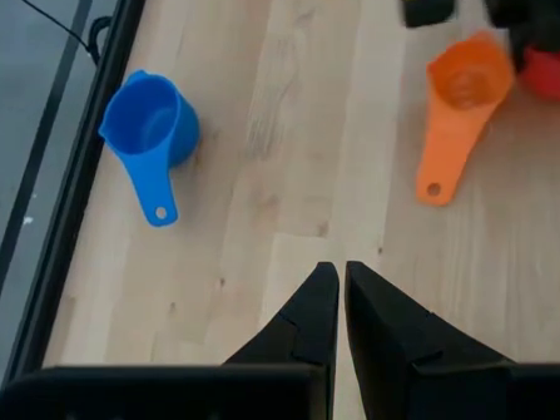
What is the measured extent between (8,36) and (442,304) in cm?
234.8

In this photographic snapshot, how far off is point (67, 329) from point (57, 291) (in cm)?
4.0

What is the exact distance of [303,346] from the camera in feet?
0.200

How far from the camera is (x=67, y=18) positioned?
1890 mm

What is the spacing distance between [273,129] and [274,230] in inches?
3.84

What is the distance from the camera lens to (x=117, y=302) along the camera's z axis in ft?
1.293

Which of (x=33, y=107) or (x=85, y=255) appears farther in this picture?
(x=33, y=107)

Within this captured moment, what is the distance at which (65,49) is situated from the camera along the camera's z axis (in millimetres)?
1836

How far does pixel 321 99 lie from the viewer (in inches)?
14.92

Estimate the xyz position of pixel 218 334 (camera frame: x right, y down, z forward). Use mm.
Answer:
(-52, 107, 352)

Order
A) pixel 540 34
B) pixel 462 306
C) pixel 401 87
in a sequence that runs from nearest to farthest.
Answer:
pixel 540 34
pixel 462 306
pixel 401 87

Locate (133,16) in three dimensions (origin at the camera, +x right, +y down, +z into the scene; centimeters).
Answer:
(-16.7, -22.1, 47.6)

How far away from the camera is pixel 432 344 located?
0.060 meters

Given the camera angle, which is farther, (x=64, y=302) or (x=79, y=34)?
(x=79, y=34)

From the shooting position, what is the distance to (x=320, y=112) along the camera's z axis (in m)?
0.376

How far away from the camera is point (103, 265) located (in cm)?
41.0

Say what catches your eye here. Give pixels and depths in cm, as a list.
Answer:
- orange cup (469, 82): 28.4 cm

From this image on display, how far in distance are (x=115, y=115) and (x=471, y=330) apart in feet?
1.180
